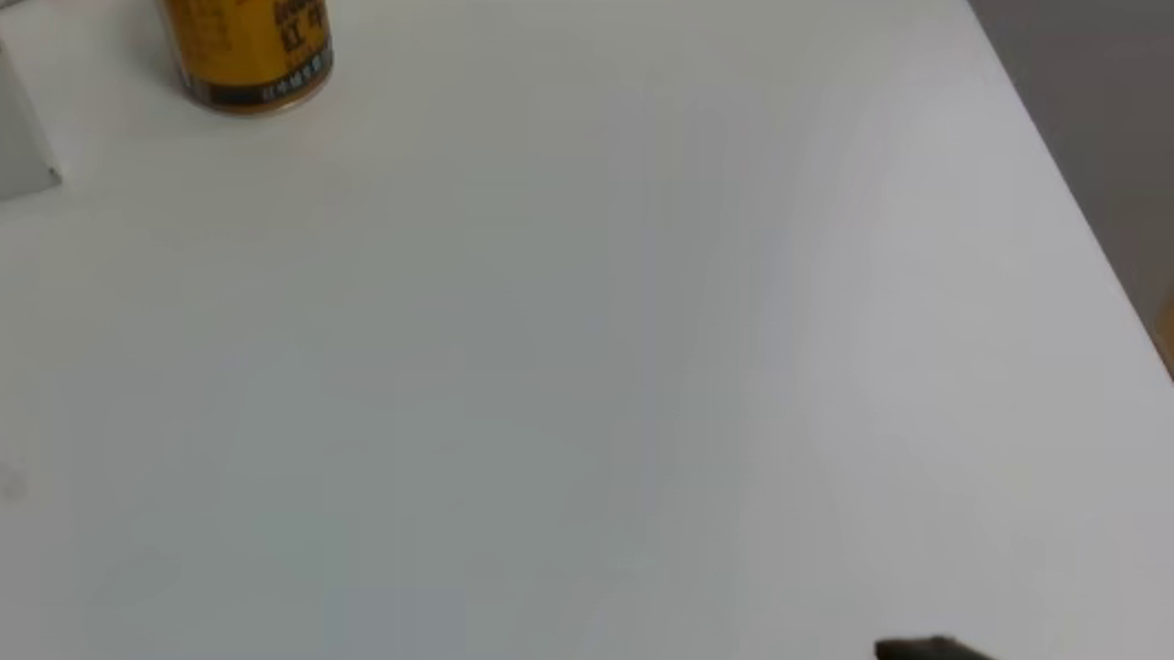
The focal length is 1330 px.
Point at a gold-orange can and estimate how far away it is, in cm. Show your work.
Position in the image: (238, 23)
Opposite edges: (167, 28), (328, 28)
Size in pixels = 328 - 167 = 161 px
True size ~ 6.6 cm
Depth = focal length * true size / size in pixels = 1330 * 6.6 / 161 = 54.5 cm
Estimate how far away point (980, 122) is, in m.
0.53
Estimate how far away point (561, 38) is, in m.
0.58
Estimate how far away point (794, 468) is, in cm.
43.0
